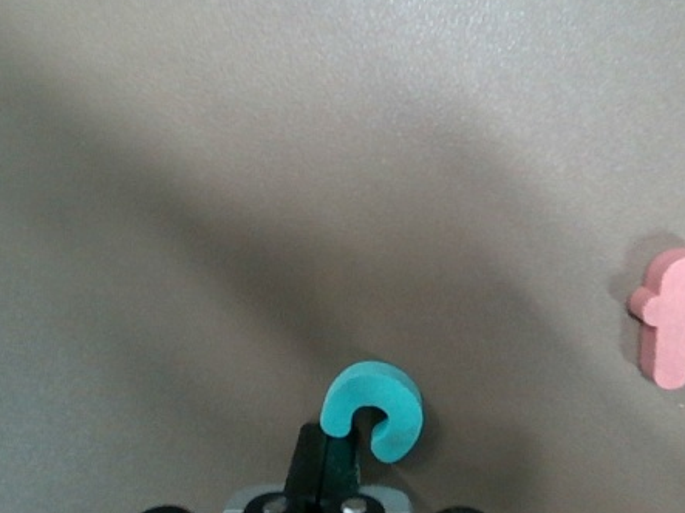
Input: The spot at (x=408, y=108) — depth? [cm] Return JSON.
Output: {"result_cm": 13.5}
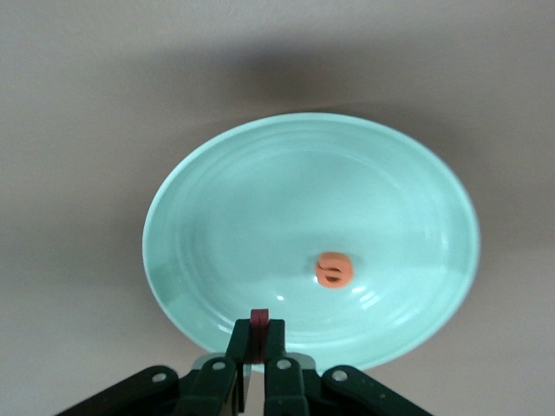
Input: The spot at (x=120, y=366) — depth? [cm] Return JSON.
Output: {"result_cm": 29.4}
